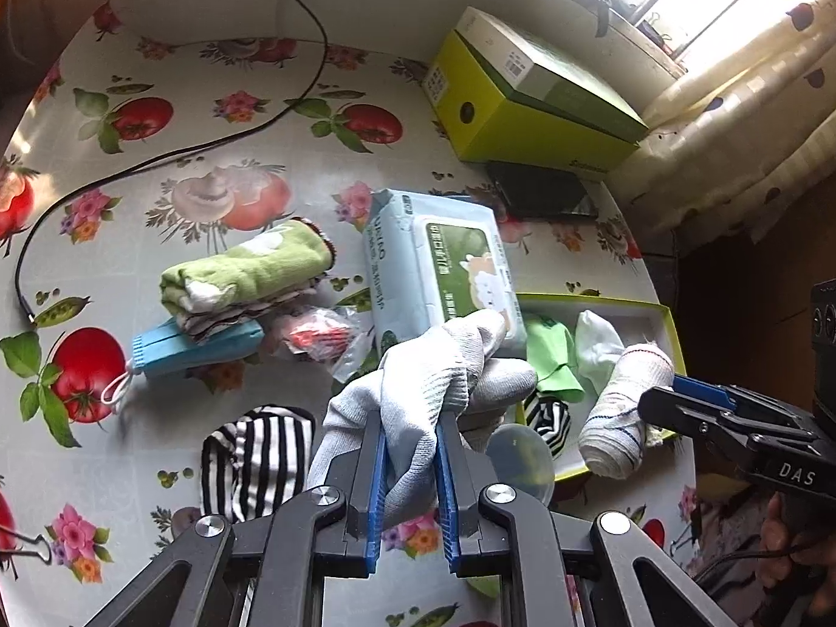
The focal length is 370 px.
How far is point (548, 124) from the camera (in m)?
0.35
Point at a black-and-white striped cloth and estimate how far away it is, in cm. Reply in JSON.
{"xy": [258, 458], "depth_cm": 18.9}
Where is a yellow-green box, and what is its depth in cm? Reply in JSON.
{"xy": [488, 126], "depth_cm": 33.9}
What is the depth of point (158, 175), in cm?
25.2
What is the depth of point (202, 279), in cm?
18.2
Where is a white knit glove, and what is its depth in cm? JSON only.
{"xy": [440, 370], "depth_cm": 12.1}
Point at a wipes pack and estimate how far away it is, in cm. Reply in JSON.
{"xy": [437, 260], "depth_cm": 23.9}
